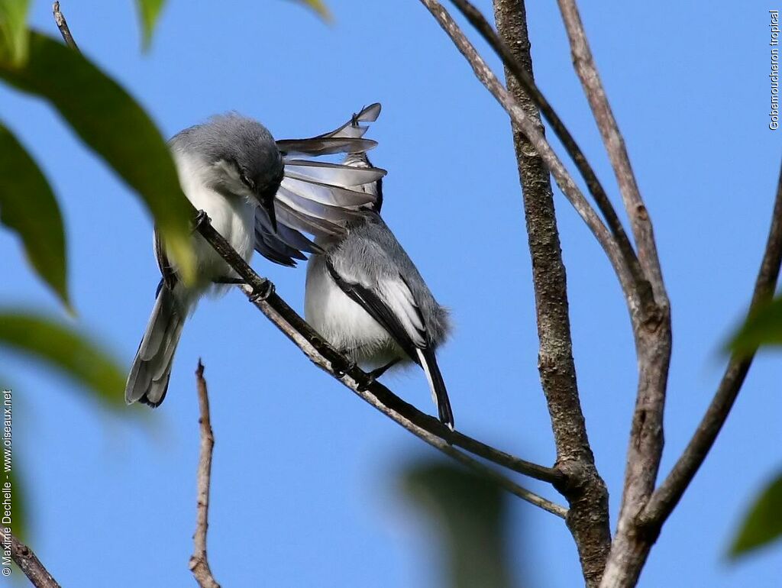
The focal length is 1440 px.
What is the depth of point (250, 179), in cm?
43.6
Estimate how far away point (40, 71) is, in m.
0.21
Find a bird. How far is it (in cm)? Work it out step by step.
Location: (375, 295)
Edge pixels: (334, 131), (452, 429)
Size in the image = √((452 - 334)² + (429 - 131)²) = 321 px
Physical size ≈ 10.5 cm
Depth = focal length · physical size / size in the image = 1440 · 10.5 / 321 = 47.1 cm
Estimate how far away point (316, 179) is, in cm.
49.3
